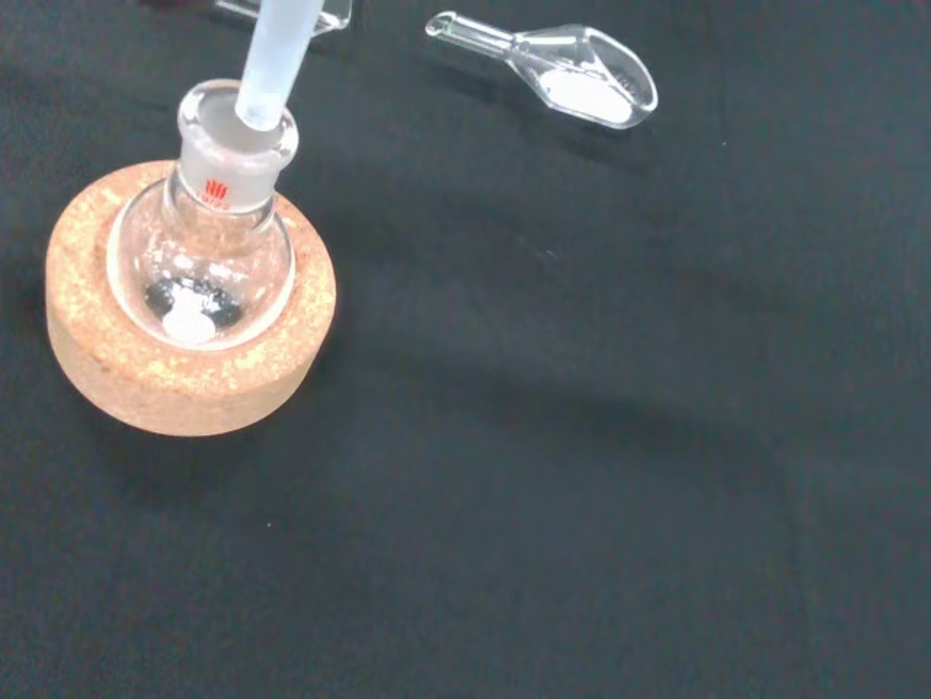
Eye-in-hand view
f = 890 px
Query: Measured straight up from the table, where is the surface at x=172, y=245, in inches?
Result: ~1.8 inches
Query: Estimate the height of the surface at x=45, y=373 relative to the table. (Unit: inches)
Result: ~0.0 inches
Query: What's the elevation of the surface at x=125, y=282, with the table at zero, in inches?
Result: ~1.3 inches
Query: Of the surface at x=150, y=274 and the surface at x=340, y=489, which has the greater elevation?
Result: the surface at x=150, y=274
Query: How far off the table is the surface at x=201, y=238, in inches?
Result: ~2.1 inches
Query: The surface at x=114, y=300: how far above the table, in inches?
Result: ~1.2 inches
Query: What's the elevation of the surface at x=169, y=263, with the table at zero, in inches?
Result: ~1.6 inches
